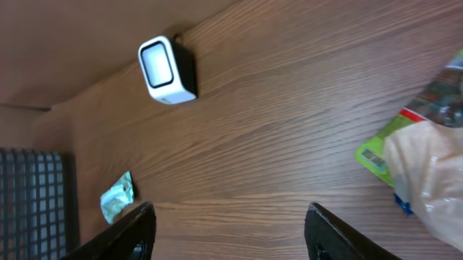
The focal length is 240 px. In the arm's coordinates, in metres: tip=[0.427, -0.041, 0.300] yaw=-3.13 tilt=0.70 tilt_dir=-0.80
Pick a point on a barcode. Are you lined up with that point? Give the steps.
Barcode: pixel (373, 158)
Where the gripper would land if it went straight down: (330, 162)
Gap right in the image ≈ 0.057 m
Gap up in the image ≈ 0.009 m
Image right, in the arm's axes = (cos(yaw), sin(yaw)) = (cos(-3.13), sin(-3.13)) = (-1.000, -0.012)
Image up, in the arm's axes = (-sin(yaw), cos(yaw)) = (0.012, -1.000)
Move = gap right × image right + gap up × image up = 0.057 × (-1.000, -0.012) + 0.009 × (0.012, -1.000) = (-0.057, -0.010) m
Target = tip + move = (0.427, -0.041) + (-0.057, -0.010) = (0.370, -0.051) m
Length of the move = √((-0.057)² + (-0.010)²) = 0.058 m
Lined up (within 0.02 m)? 0.058 ≥ 0.02, so no
